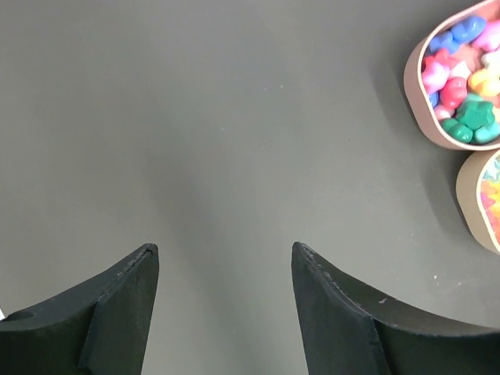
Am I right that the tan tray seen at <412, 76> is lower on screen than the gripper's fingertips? No.
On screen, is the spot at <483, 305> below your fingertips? Yes.
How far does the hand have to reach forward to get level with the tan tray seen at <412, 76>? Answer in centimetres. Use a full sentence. The gripper's remaining advance to be level with the tan tray seen at <412, 76> is 16.9 cm.
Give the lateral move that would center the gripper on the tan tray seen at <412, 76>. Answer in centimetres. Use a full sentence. The side offset from the fingertips to the tan tray seen at <412, 76> works out to 14.6 cm right.
